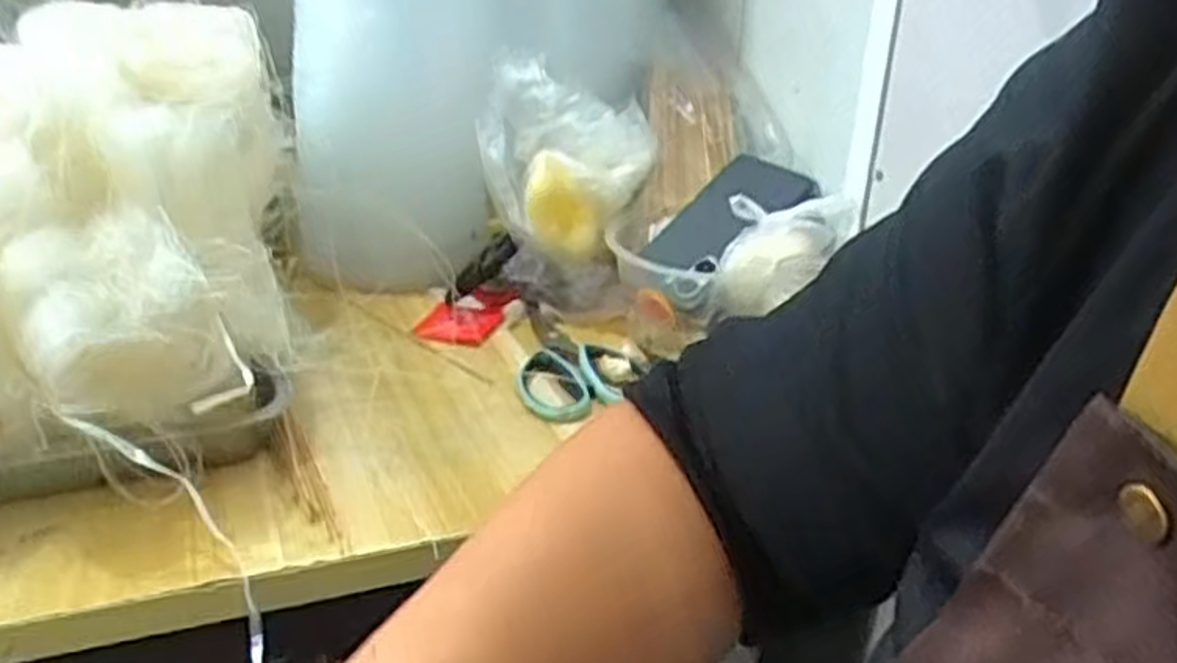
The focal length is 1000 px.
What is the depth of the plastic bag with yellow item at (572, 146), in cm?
82.7
